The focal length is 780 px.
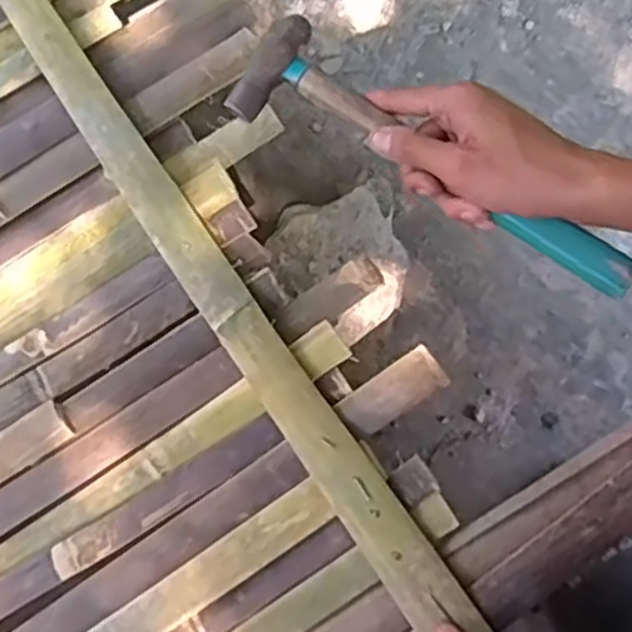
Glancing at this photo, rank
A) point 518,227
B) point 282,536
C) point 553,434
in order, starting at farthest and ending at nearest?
point 553,434 → point 282,536 → point 518,227

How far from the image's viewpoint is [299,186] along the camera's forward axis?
0.692m

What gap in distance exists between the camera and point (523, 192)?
0.460 metres

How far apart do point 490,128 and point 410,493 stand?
0.799 ft

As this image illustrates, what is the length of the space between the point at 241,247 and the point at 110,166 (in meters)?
0.113

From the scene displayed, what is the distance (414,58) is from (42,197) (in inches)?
14.54

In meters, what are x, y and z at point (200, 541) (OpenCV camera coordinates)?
(-0.078, 0.148, 0.540)

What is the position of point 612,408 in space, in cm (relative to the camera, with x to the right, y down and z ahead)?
(25.3, 7.6, 69.6)

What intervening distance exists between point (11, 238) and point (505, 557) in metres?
0.411

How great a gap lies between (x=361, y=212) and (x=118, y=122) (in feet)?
0.687

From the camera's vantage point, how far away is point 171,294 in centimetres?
55.5

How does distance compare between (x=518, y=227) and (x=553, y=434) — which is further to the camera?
(x=553, y=434)

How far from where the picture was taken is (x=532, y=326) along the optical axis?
69.9 cm

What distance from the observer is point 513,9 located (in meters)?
0.735

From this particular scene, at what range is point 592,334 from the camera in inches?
27.67

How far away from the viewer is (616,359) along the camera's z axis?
703 mm

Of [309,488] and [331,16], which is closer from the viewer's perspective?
[309,488]

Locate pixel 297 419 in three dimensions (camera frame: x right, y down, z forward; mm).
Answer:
(-13, 67, 531)

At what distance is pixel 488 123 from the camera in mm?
457

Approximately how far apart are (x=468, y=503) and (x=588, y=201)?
0.309 metres

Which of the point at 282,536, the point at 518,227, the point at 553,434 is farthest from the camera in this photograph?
the point at 553,434

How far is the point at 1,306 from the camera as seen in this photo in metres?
0.565
